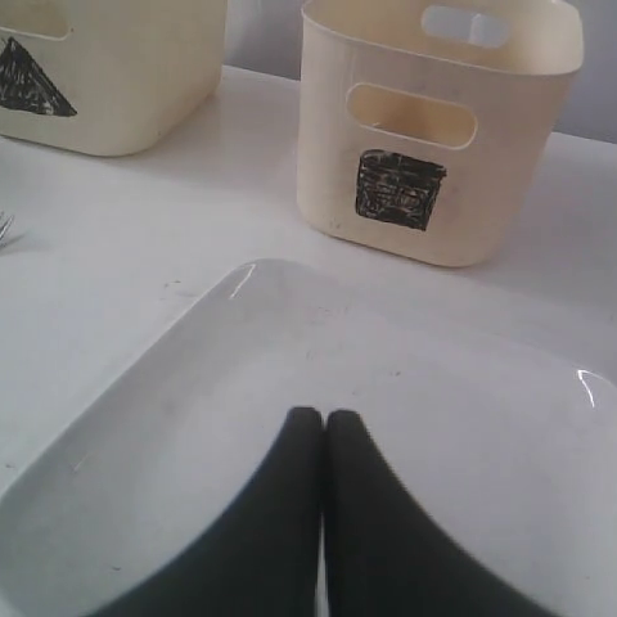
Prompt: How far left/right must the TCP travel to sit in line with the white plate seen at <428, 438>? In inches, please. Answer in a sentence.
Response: Measured left/right from the fingertips, the white plate seen at <428, 438> sits 2.3 in right.

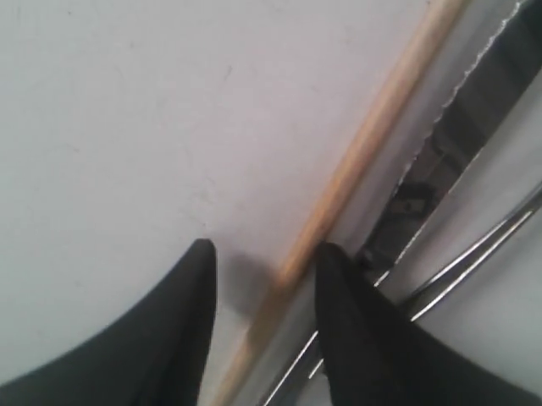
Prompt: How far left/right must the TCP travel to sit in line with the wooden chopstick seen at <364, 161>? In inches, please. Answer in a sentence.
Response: Measured left/right from the fingertips, the wooden chopstick seen at <364, 161> sits 1.2 in right.

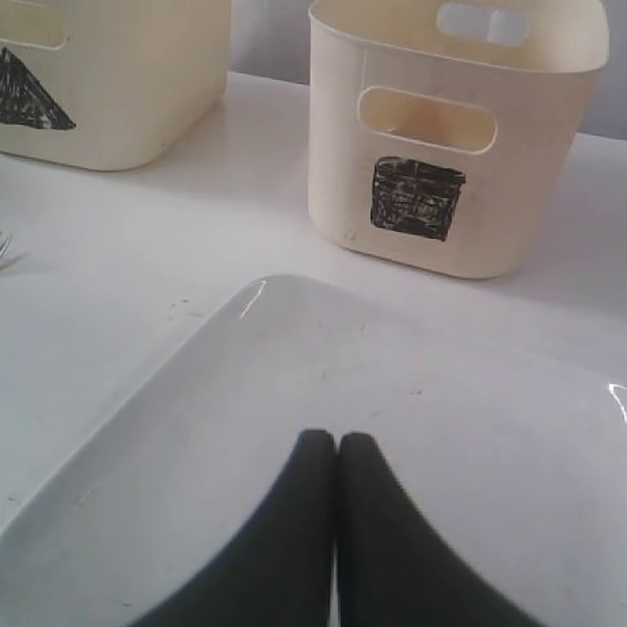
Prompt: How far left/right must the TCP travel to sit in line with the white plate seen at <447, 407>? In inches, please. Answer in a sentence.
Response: Measured left/right from the fingertips, the white plate seen at <447, 407> sits 2.5 in right.

